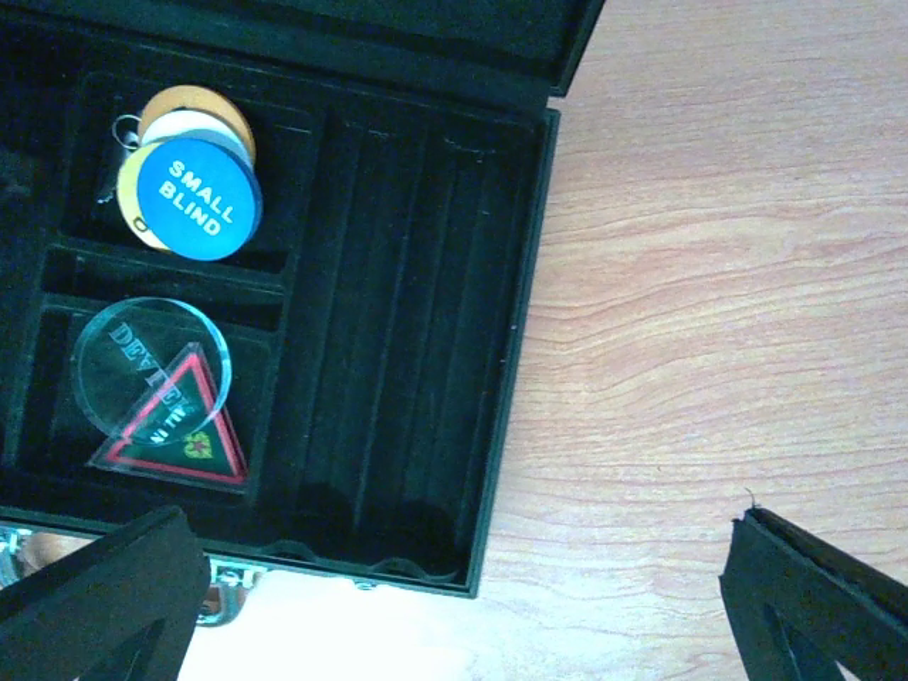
(1) need width of the blue disc
I need it in cm. No need to be exact. Answer in JSON.
Solution: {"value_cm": 5}
